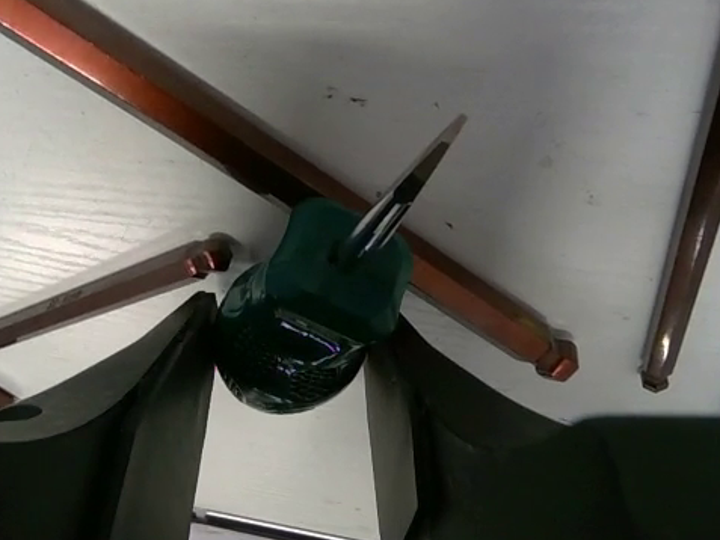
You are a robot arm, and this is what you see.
[request] From the camera, how far is the stubby green-handled screwdriver at pixel <340, 261>, in centimetres? No need to be exact. Number only.
[reply] 11
[request] The stubby green-handled screwdriver at pixel <340, 261> is how far from pixel <518, 65>, in centimetres? No need to be exact. Number only.
[reply] 4
[request] What's the depth to pixel <518, 65>, in centimetres? No need to be exact. Number only.
[reply] 10
[request] I need to know which of pixel <224, 370> and pixel <542, 403> is farther from the camera.
[reply] pixel <542, 403>
[request] i need the depth for pixel <95, 258>
Measure in centimetres. No need to be exact. Number only.
[reply] 15
